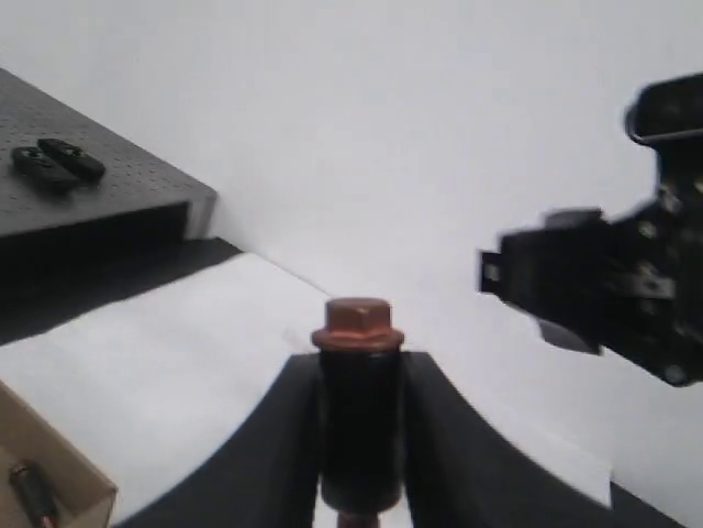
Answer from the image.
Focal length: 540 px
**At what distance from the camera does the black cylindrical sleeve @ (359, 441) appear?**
0.105 m

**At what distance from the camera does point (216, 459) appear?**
0.077 m

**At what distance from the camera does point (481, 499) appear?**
0.065 m

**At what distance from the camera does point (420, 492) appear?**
0.094 m

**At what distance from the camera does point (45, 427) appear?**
0.387 m

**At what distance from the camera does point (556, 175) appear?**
0.664 m

